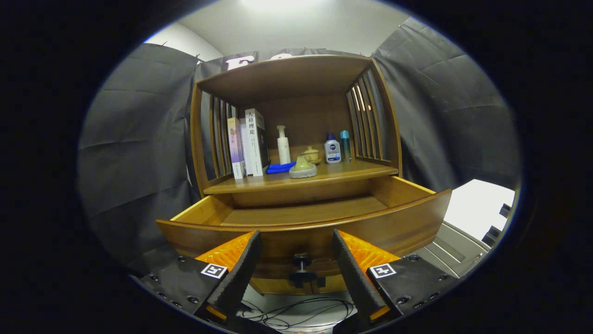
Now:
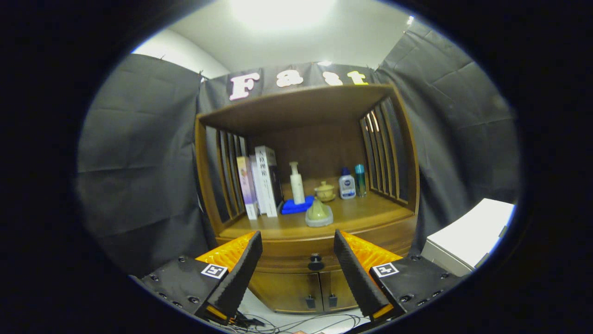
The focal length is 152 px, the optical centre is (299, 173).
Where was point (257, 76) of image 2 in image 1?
[252, 58]
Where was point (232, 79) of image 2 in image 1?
[228, 61]
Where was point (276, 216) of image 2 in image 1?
[261, 175]
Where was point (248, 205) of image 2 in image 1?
[235, 163]
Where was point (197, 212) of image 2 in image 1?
[185, 185]
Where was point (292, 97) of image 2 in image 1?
[282, 64]
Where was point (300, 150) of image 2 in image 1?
[288, 119]
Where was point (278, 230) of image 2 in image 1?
[262, 183]
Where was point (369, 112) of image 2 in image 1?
[354, 85]
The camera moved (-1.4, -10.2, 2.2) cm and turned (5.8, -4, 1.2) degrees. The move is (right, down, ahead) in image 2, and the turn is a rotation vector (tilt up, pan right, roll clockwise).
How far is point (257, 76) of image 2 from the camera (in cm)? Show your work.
Match in image 1: (252, 58)
Lens distortion: too large to triangulate
Depth by eye ≈ 107.3 cm
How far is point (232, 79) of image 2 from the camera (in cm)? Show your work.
Match in image 1: (228, 61)
Lens distortion: too large to triangulate
Depth by eye ≈ 104.0 cm
